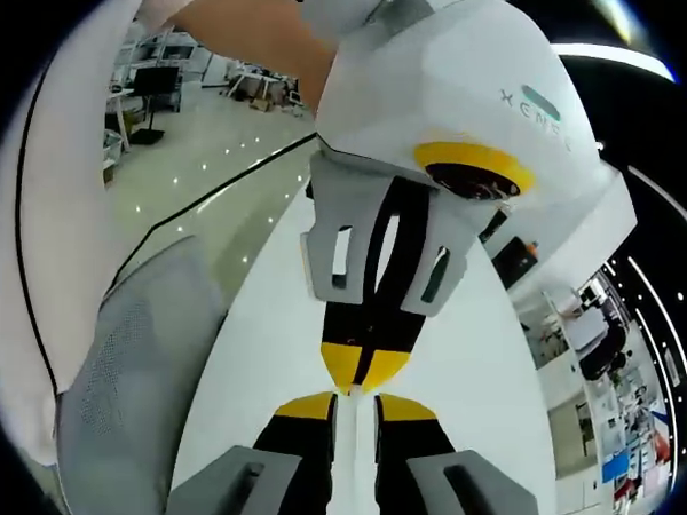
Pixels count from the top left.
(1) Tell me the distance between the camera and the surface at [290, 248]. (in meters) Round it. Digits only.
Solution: 0.6
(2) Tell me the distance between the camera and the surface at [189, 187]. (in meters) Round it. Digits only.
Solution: 2.0
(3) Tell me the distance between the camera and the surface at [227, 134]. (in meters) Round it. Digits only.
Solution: 3.2
